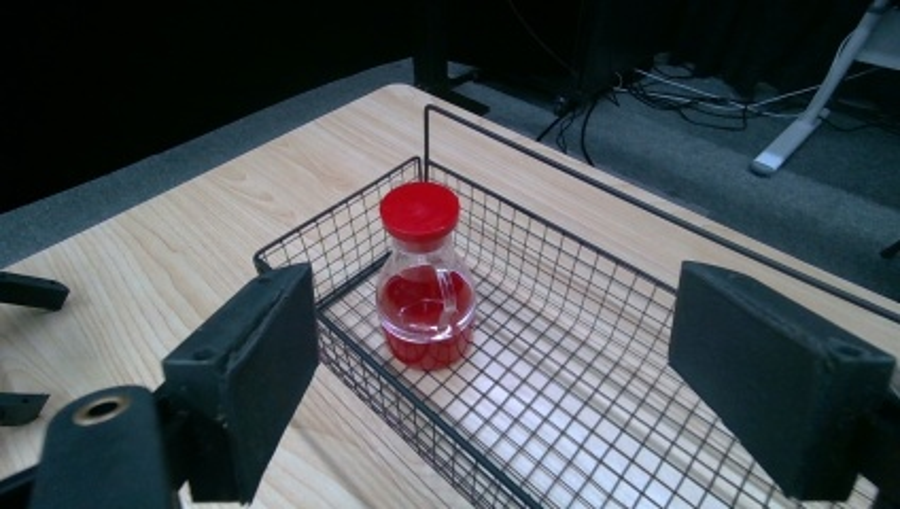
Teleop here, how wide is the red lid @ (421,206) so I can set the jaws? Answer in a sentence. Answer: It's about 40 millimetres across.
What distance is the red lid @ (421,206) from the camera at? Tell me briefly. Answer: Close to 246 millimetres.
